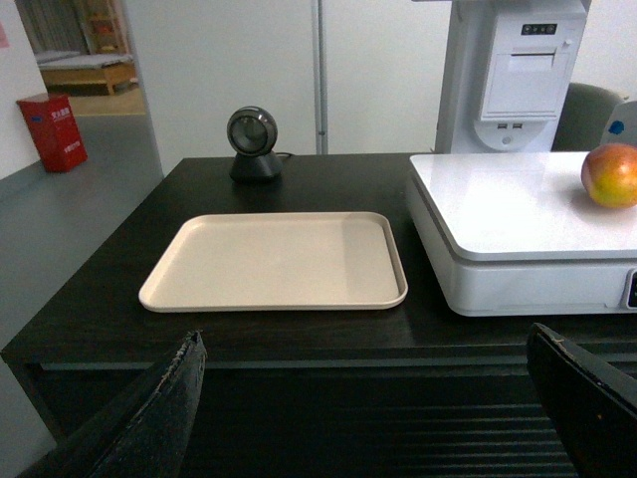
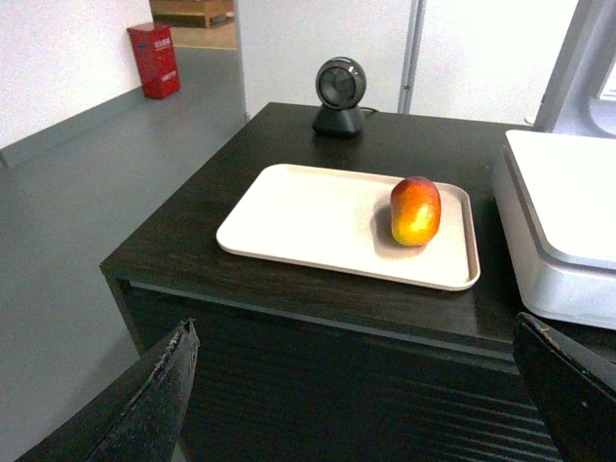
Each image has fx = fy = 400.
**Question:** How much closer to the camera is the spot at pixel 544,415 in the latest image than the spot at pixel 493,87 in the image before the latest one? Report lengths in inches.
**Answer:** 19.5 inches

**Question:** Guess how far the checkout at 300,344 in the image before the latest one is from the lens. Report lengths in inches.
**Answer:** 15.5 inches

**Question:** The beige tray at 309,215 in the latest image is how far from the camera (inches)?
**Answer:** 20.4 inches

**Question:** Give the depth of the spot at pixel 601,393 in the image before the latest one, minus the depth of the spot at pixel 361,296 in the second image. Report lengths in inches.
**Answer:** -12.8 inches

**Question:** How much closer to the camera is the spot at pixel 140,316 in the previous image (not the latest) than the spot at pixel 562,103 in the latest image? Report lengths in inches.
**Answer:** 5.7 inches

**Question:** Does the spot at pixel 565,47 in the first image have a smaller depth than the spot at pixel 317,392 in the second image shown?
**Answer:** No

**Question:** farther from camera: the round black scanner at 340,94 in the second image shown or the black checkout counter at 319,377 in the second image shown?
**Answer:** The round black scanner

